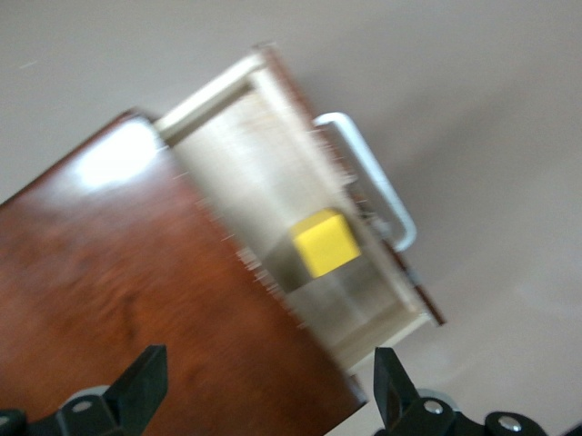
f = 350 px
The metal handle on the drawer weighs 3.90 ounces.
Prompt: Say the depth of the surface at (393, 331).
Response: About 407 millimeters

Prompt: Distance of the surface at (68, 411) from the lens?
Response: About 102 millimeters

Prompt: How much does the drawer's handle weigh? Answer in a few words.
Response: 3.90 ounces

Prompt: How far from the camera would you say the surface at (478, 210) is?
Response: About 547 millimeters

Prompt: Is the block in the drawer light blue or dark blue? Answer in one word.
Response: Yellow

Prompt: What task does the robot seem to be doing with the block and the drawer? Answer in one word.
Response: Storing

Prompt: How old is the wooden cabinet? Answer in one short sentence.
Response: I can't tell the cabinet's age from the photo.

